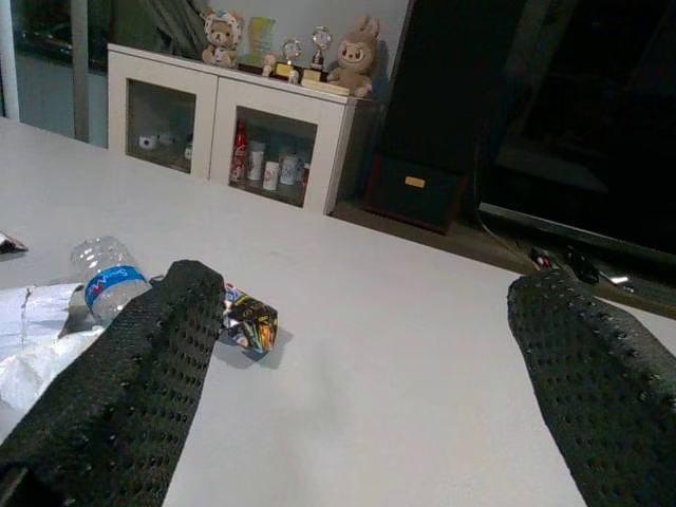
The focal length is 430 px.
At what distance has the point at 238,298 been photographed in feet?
1.17

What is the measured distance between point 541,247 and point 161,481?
1208mm

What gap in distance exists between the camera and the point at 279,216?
0.68 metres

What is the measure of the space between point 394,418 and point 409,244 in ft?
1.31

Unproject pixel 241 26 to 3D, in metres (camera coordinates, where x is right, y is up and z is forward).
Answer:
(-0.294, 0.687, 1.324)

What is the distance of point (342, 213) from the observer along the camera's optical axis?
112.8 centimetres

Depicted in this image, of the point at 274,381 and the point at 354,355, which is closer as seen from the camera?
the point at 274,381

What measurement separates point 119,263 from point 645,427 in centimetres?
36.7

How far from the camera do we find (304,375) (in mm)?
336

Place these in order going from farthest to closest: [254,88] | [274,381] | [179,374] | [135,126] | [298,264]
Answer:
[135,126] → [254,88] → [298,264] → [274,381] → [179,374]

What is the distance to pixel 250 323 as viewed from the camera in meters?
0.33

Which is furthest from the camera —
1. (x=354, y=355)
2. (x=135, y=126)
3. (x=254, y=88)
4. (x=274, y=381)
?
(x=135, y=126)

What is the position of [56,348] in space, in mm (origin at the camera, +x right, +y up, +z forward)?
(-176, -63, 269)

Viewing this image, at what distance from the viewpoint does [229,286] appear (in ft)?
1.22

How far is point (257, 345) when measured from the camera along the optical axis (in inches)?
12.75

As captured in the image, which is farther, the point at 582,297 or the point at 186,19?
the point at 186,19

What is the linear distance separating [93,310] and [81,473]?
0.30 m

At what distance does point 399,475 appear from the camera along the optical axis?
0.27m

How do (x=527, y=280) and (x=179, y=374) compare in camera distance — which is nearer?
(x=179, y=374)

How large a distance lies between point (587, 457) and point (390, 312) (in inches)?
15.23

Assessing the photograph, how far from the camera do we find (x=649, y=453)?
0.06m

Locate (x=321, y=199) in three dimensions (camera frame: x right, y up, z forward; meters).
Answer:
(-0.039, 0.130, 1.138)

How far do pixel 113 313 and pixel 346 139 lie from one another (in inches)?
35.56
